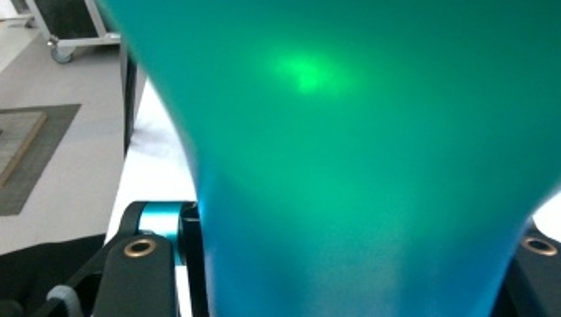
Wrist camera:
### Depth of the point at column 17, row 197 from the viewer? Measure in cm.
122.1 centimetres

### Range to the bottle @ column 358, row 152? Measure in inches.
1.8 inches

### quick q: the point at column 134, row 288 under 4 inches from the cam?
yes

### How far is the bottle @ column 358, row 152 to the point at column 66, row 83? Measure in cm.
205.2 centimetres

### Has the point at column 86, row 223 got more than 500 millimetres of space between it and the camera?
yes

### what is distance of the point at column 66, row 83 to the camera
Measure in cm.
175.9 centimetres

